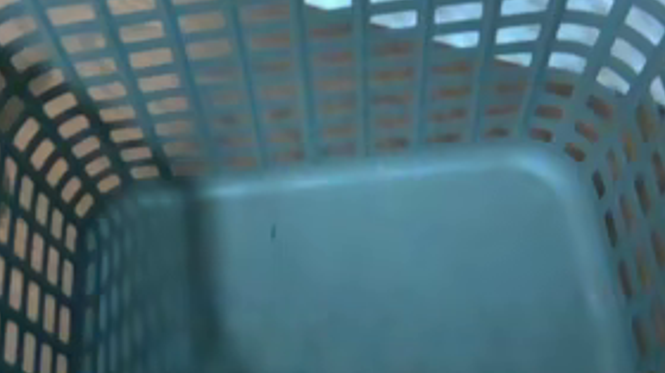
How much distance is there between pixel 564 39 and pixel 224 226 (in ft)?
0.82

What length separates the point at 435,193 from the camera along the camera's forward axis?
22.82 inches

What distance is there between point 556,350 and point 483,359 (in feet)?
0.15

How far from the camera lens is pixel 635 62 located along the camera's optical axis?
0.49 m

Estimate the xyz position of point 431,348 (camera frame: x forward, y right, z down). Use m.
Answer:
(0.521, 0.062, 0.106)

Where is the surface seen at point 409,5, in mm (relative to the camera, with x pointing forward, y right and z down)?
(467, 40, -101)

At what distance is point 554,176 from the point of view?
22.82 inches

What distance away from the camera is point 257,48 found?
19.03 inches

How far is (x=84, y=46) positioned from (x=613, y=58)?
31.2cm

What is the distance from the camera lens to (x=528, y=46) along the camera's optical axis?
504 millimetres

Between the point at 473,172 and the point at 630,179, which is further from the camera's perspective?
the point at 473,172

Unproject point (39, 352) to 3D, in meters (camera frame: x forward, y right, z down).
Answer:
(0.463, -0.187, 0.106)

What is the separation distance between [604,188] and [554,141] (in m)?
0.05

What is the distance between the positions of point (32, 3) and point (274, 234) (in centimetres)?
23.7

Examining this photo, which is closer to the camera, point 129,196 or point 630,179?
point 630,179

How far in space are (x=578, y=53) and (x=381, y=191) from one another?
15.5 centimetres

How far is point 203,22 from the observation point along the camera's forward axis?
47.5 cm

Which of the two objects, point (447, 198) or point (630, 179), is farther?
point (447, 198)

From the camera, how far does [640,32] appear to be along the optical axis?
0.47m

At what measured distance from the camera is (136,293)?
54.5 cm

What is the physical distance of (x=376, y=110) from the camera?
54.3cm
